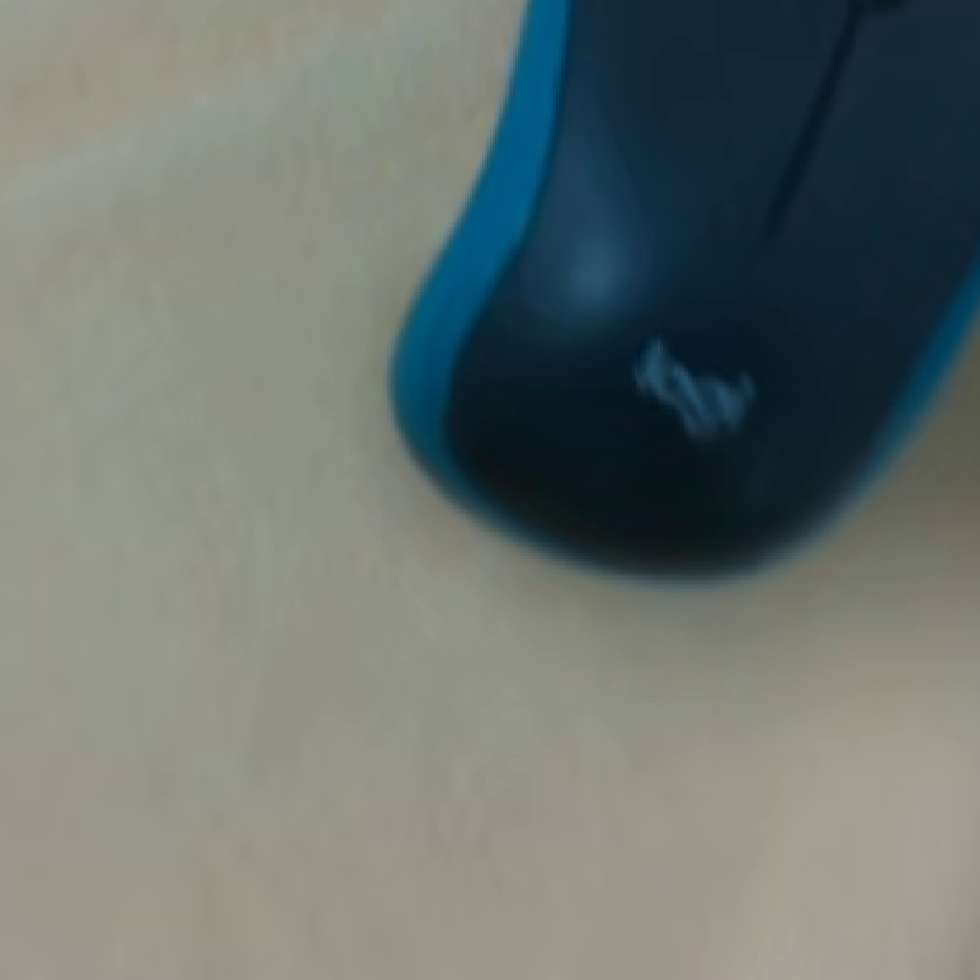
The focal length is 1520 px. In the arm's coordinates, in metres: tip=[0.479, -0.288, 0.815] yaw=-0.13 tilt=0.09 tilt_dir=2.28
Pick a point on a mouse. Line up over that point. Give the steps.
Mouse: pixel (813, 52)
Going straight down, the gripper lands at: (422, 487)
Gap right in the image ≈ 0.037 m
Gap up in the image ≈ 0.050 m
Image right, in the arm's axes = (cos(yaw), sin(yaw)) = (cos(-0.13), sin(-0.13)) = (0.992, -0.130)
Image up, in the arm's axes = (-sin(yaw), cos(yaw)) = (0.130, 0.992)
Move = gap right × image right + gap up × image up = 0.037 × (0.992, -0.130) + 0.050 × (0.130, 0.992) = (0.043, 0.045) m
New position = tip + move = (0.479, -0.288) + (0.043, 0.045) = (0.522, -0.243) m
Distance to move = √(0.043² + 0.045²) = 0.062 m
Lined up before moving (within 0.02 m)? 0.062 ≥ 0.02, so no
